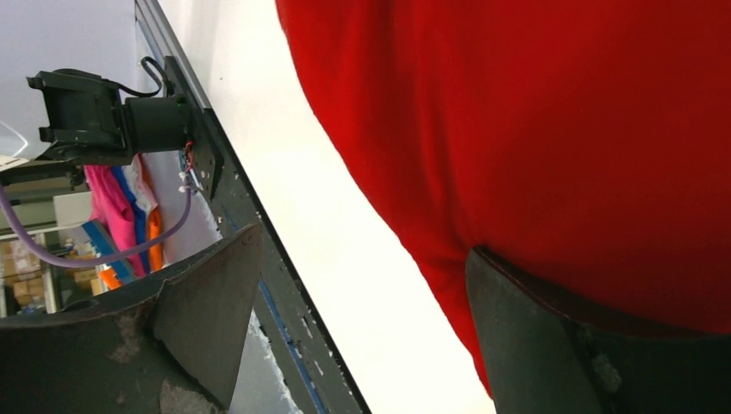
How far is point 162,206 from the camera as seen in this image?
27.93 inches

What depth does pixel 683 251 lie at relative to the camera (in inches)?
3.76

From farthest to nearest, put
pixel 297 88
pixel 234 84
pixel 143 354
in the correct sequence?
pixel 234 84, pixel 297 88, pixel 143 354

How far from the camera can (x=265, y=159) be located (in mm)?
311

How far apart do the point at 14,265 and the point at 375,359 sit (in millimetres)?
3526

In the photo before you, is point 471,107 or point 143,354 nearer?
point 143,354

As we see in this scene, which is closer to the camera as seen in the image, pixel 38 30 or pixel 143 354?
pixel 143 354

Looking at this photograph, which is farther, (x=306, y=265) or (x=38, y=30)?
(x=38, y=30)

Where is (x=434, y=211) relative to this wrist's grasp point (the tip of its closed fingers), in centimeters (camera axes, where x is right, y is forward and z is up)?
(3.0, 0.2, 1.5)

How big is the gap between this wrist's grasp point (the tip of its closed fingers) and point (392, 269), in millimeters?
61

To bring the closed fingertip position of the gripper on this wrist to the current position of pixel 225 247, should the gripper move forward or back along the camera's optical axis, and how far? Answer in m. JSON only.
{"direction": "back", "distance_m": 0.028}

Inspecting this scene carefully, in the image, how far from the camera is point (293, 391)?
345 mm

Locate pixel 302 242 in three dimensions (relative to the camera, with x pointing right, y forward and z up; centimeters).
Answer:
(-5.0, 28.5, -2.6)

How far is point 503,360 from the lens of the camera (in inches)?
4.21

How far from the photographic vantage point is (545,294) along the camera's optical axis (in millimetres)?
91

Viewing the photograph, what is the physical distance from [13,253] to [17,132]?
10.746ft

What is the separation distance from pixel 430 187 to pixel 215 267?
0.085 metres

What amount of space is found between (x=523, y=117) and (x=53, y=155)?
416mm

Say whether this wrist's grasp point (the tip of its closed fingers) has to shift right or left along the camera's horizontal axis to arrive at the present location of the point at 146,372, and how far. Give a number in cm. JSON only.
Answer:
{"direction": "left", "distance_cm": 4.1}

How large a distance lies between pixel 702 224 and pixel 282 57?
24.5cm

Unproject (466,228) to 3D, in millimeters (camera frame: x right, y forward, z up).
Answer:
(38, 141, -7)

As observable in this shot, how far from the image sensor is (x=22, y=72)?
0.584 meters

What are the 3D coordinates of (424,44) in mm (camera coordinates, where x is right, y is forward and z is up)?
(21, 137, 60)

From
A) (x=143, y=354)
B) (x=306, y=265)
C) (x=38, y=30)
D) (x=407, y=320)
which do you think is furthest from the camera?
(x=38, y=30)

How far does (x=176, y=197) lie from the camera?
0.600m

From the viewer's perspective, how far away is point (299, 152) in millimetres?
263

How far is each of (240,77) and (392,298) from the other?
0.768 ft
